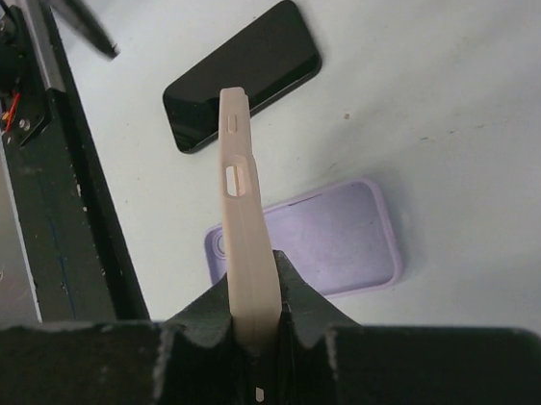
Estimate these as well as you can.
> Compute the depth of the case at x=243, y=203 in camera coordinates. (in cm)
11.7 centimeters
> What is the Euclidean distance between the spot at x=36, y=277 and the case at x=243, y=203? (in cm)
43.1 centimeters
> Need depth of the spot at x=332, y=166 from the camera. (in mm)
279 millimeters
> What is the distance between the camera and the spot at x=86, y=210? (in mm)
407 millimeters
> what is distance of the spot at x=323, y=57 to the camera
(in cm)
29.1 centimeters
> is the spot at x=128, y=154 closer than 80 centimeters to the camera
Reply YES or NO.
YES
